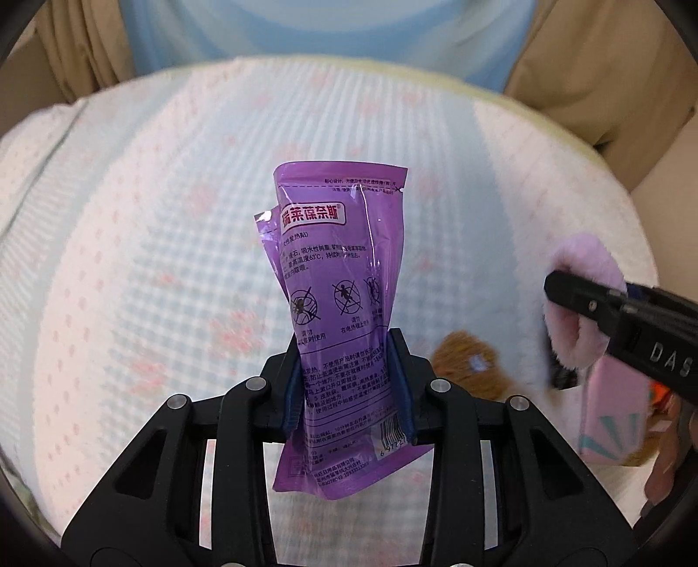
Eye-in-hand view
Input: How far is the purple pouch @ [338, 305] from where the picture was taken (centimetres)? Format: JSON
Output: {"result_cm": 9.5}
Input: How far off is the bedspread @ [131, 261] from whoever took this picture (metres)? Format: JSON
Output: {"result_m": 0.200}
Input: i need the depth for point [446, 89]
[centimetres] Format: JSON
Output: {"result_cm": 38.3}
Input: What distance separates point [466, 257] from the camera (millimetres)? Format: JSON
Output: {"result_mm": 233}
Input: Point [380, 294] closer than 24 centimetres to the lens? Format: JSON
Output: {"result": true}
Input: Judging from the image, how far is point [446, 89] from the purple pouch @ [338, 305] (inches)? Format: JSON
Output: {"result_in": 19.3}
